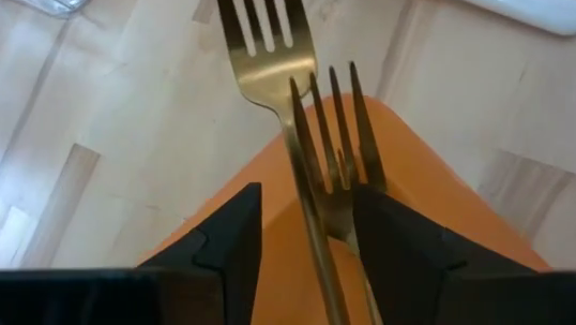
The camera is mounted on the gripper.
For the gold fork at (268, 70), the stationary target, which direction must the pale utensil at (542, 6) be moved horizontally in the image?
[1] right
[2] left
2
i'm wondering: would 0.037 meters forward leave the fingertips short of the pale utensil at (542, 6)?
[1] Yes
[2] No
1
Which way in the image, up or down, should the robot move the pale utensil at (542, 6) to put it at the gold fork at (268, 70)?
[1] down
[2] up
1
